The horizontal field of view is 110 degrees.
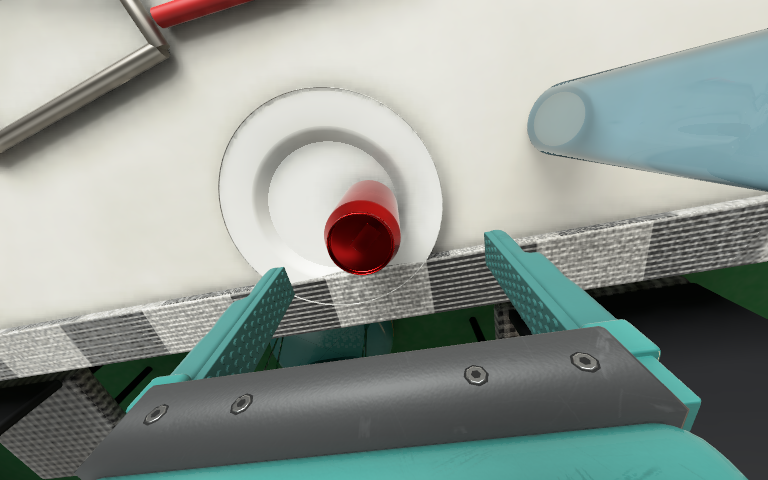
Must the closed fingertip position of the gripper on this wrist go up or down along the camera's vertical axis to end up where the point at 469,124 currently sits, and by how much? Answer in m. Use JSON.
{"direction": "up", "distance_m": 0.140}

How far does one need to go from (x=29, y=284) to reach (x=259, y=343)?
1.713 ft

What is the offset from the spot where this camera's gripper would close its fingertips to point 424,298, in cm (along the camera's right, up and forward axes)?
(5.4, -6.4, 20.9)

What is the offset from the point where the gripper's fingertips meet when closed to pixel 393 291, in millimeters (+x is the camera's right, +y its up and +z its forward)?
(13, -54, 205)

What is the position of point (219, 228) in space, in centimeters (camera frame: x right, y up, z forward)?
(-21.1, 1.5, 34.6)

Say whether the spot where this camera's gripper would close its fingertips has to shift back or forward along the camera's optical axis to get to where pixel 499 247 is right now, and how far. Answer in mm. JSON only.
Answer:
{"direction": "back", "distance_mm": 28}

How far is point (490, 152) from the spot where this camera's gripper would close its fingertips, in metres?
0.226

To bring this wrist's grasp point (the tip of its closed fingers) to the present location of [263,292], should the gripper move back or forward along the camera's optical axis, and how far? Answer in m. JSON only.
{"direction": "back", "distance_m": 0.022}

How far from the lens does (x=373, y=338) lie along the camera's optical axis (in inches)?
43.93

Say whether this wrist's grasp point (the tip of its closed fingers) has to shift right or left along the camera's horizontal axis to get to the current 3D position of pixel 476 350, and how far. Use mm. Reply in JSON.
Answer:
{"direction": "right", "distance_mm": 20}

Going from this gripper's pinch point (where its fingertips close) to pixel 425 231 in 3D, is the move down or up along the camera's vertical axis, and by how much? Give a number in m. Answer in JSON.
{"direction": "up", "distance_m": 0.024}

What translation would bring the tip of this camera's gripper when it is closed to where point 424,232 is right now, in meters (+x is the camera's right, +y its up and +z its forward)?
(0.049, 0.023, 0.174)

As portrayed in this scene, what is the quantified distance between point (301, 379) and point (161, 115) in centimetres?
36.6

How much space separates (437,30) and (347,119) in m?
0.121

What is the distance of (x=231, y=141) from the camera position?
0.946 feet

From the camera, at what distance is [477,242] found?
348mm

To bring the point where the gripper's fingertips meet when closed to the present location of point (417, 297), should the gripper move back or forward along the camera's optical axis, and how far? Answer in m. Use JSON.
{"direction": "forward", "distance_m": 0.209}

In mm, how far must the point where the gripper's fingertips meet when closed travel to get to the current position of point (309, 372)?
92

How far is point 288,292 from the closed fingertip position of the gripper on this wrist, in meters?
0.056

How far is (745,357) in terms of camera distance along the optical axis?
1.517ft
